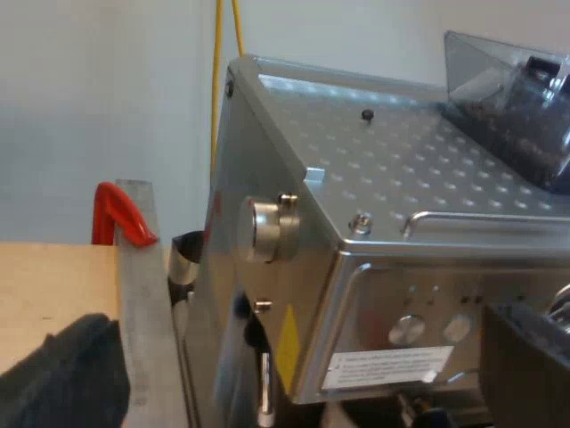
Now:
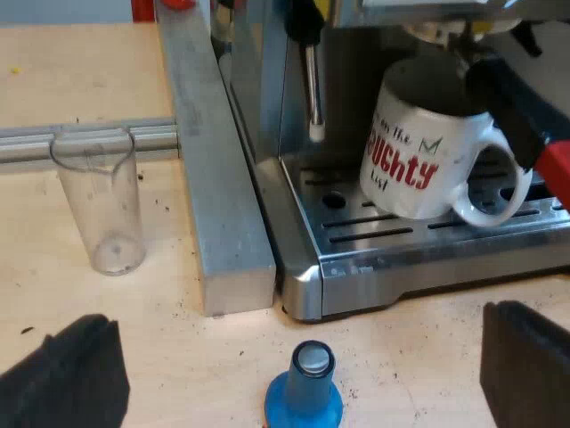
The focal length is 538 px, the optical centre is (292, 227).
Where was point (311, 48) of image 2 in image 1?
[266, 351]
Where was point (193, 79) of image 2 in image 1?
[146, 331]
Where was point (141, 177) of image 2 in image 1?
out of view
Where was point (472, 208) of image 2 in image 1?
out of view
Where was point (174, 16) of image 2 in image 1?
[134, 253]
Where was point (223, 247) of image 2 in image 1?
out of view
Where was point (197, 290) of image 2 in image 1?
out of view
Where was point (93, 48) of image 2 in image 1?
[46, 274]
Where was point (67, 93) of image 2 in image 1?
[12, 327]
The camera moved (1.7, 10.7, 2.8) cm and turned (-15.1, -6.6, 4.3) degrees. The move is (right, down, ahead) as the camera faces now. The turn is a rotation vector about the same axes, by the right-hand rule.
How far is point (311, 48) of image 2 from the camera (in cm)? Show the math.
Same point in image 1: (266, 351)
Lens distortion: small
Corrected for the turn = (266, 351) rotated by (15.1, 6.6, -4.3) degrees = (332, 206)
Shift in y = 206 - 48 = 158 px
Pixels from centre = 206 - 227 = -21 px
Depth = (focal length * move down - pixels from centre * move ahead) / shift = (538 * 10.7 - (-21) * 2.8) / 158 = (5756.6 - (-58.8)) / 158 = 5815.4 / 158 = 36.8 cm
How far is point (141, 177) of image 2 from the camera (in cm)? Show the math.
Same point in image 1: out of view, so can't triangulate
Estimated depth ≈ 49.3 cm
